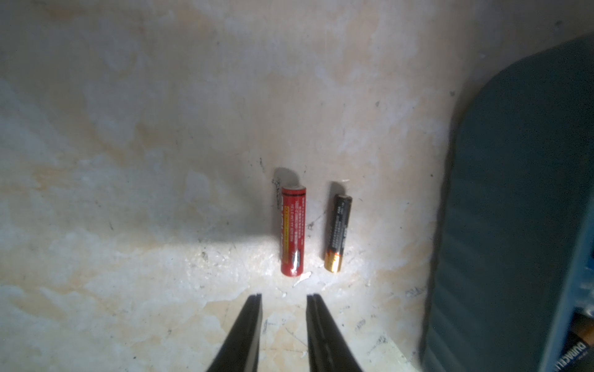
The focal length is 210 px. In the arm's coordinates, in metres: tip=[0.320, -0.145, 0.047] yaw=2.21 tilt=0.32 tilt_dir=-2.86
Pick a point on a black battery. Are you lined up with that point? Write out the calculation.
Black battery: at (337, 234)
Spot straight below the gripper: (285, 276)
Gap right in the picture ~ 0.030 m
Gap up in the picture ~ 0.022 m
Picture right, in the arm's axes = (cos(yaw), sin(yaw)) = (cos(2.21), sin(2.21)) = (-0.597, 0.803)
Picture up, in the arm's axes = (-sin(yaw), cos(yaw)) = (-0.803, -0.597)
Move = gap right * picture right + gap up * picture up = 0.030 * (-0.597, 0.803) + 0.022 * (-0.803, -0.597) = (-0.036, 0.011) m
Goal = tip + move = (0.320, -0.145) + (-0.036, 0.011) = (0.284, -0.134) m
Length of the move = sqrt((-0.036)**2 + 0.011**2) = 0.038 m
Lined up (within 0.02 m)? 0.038 >= 0.02, so no
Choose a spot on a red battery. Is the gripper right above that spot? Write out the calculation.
Red battery: at (293, 231)
Spot straight below the gripper: (285, 276)
Gap right in the picture ~ 0.004 m
Gap up in the picture ~ 0.026 m
Picture right, in the arm's axes = (cos(yaw), sin(yaw)) = (cos(2.21), sin(2.21)) = (-0.597, 0.803)
Picture up, in the arm's axes = (-sin(yaw), cos(yaw)) = (-0.803, -0.597)
Move = gap right * picture right + gap up * picture up = 0.004 * (-0.597, 0.803) + 0.026 * (-0.803, -0.597) = (-0.023, -0.012) m
Goal = tip + move = (0.320, -0.145) + (-0.023, -0.012) = (0.297, -0.157) m
Length of the move = sqrt((-0.023)**2 + (-0.012)**2) = 0.026 m
Lined up (within 0.02 m)? 0.026 >= 0.02, so no
